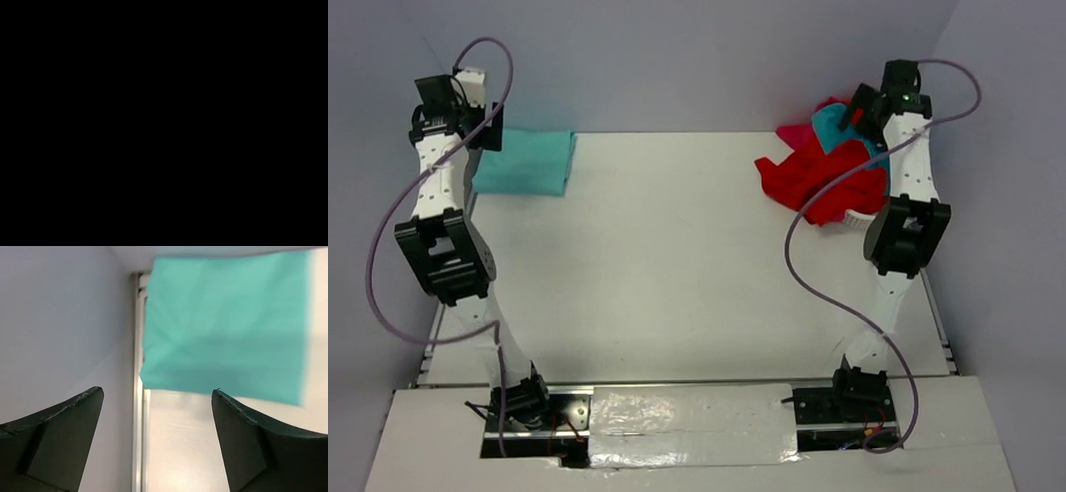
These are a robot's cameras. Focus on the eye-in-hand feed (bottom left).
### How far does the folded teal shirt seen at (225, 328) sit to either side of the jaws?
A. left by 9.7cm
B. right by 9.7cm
B

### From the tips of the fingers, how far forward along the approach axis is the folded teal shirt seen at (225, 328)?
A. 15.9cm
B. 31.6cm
A

